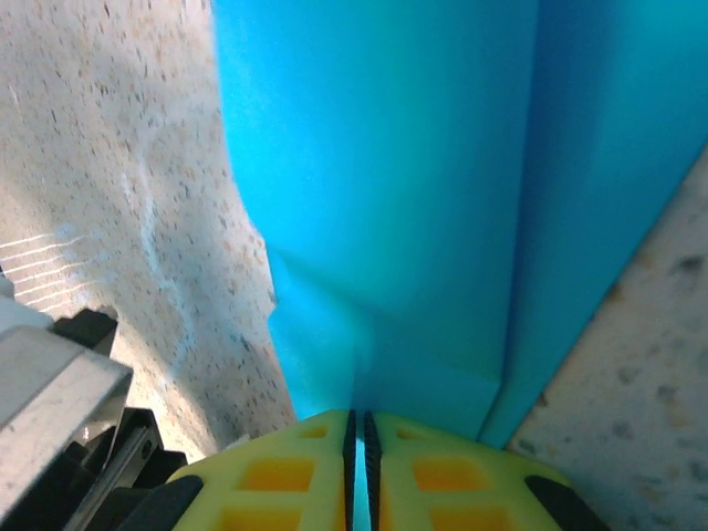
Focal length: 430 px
> how far between the surface at x=580, y=330 and the surface at x=123, y=86
The distance is about 13.2 cm.
> Looking at this photo, is the surface at x=580, y=330 or the surface at x=382, y=302 farther from where the picture was taken?
The surface at x=382, y=302, it's more distant.
> Does the surface at x=123, y=86 sit beyond the 23 cm mark from the camera? Yes or no?
no
> Along the viewing direction, how far away is the surface at x=431, y=35?
Roughly 5.5 cm from the viewpoint.
> how much farther is the surface at x=273, y=367 compared to the surface at x=602, y=165
The surface at x=273, y=367 is farther by 7.0 cm.
> What distance separates the surface at x=520, y=97 from the camera?
Depth: 5.1 cm.
> What is the distance between the surface at x=602, y=165 and the surface at x=431, y=35, measured point to point?
About 2.6 cm apart.
